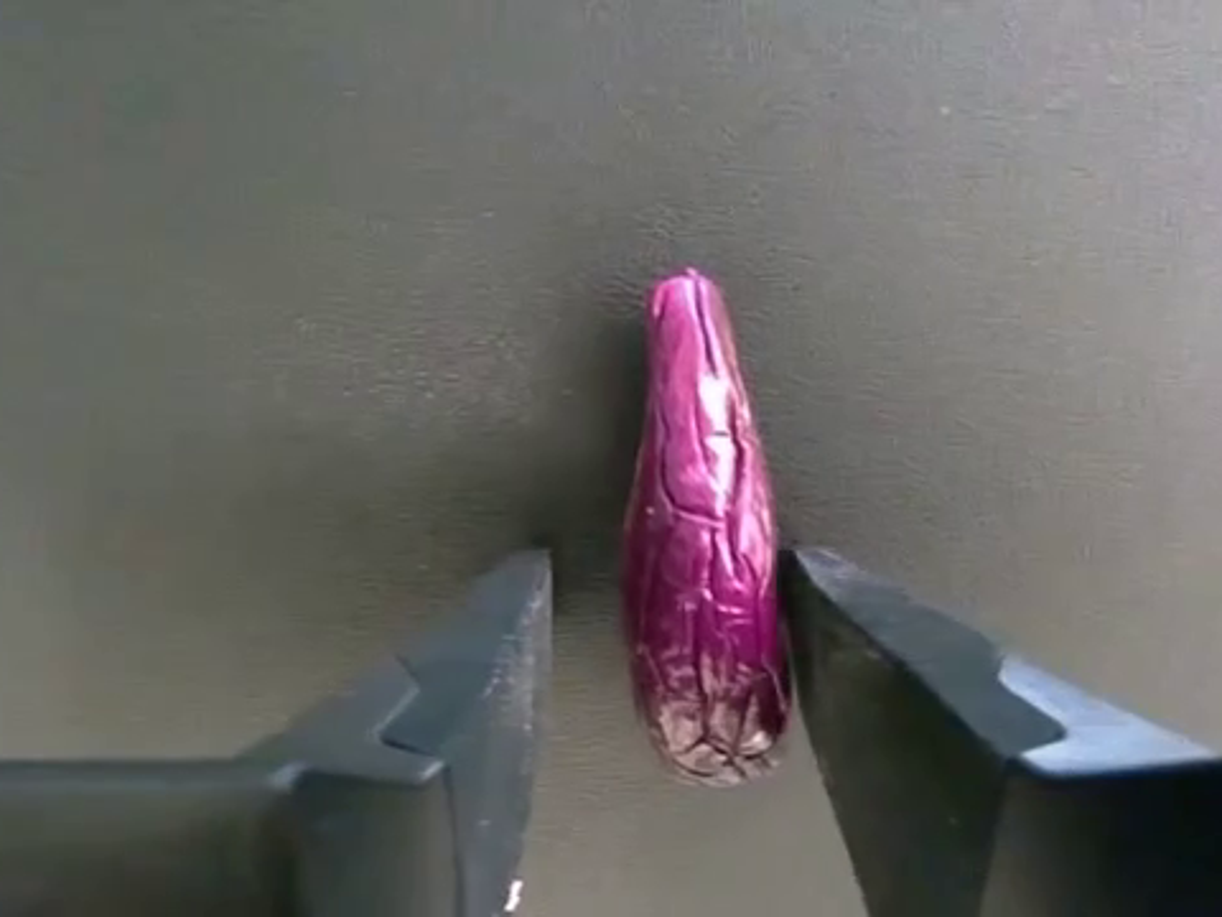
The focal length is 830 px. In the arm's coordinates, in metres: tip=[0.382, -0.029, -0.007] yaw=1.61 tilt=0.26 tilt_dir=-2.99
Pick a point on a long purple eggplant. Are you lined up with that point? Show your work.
Long purple eggplant: at (701, 536)
Spot straight below the gripper: (693, 596)
Offset right in the picture ≈ -0.001 m
Offset up in the picture ≈ 0.012 m
Picture right, in the arm's axes = (cos(yaw), sin(yaw)) = (cos(1.61), sin(1.61)) = (-0.039, 0.999)
Picture up, in the arm's axes = (-sin(yaw), cos(yaw)) = (-0.999, -0.039)
Move = offset right · picture right + offset up · picture up = -0.001 · (-0.039, 0.999) + 0.012 · (-0.999, -0.039) = (-0.012, -0.001) m
New position = tip + move = (0.382, -0.029) + (-0.012, -0.001) = (0.370, -0.030) m
Distance to move = √((-0.012)² + (-0.001)²) = 0.012 m
Lined up (within 0.02 m)? 0.012 < 0.02, so yes
